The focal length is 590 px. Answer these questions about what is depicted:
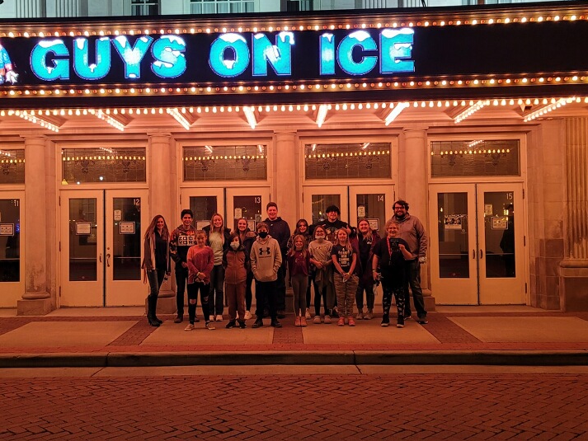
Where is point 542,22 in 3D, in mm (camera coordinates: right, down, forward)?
(3931, -3142, 9605)

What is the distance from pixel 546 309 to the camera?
39.5 ft

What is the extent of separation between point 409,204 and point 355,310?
242cm

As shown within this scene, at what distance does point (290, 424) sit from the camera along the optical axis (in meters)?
5.55

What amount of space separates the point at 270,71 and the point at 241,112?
182 cm

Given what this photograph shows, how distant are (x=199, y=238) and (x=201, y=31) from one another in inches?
134

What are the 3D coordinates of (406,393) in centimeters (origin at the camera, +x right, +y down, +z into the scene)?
(124, 193, 665)

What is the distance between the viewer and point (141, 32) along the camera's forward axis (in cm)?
947

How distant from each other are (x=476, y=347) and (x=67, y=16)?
1049 centimetres

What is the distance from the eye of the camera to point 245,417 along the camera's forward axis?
5751 millimetres

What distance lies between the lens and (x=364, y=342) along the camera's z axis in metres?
8.87

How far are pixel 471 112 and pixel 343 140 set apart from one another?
2.68 m

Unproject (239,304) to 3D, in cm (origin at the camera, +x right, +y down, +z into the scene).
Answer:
(-94, 145, 1016)

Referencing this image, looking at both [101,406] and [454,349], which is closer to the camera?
[101,406]

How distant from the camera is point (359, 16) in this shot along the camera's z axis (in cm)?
950

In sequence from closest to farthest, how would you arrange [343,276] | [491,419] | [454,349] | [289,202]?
1. [491,419]
2. [454,349]
3. [343,276]
4. [289,202]

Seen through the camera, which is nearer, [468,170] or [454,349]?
[454,349]

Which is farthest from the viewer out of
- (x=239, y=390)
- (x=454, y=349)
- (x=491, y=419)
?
(x=454, y=349)

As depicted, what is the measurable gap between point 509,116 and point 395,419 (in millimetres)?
8303

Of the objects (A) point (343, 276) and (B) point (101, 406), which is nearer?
(B) point (101, 406)

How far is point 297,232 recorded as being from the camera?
34.7ft

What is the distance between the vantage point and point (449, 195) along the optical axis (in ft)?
41.5

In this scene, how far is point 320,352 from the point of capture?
8.20 meters
